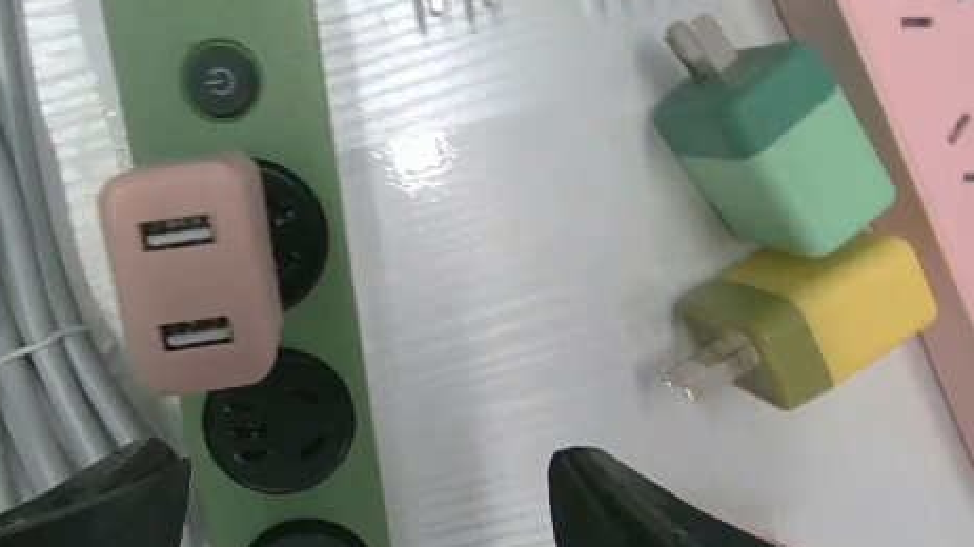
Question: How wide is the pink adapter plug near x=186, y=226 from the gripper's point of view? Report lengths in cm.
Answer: 2.7

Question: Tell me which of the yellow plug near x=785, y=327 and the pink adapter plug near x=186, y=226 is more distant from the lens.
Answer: yellow plug

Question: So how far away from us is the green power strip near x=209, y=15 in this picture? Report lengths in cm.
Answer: 17.7

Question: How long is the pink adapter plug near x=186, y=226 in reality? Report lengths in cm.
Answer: 4.0

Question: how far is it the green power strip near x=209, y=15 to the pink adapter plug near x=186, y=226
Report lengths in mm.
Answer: 60

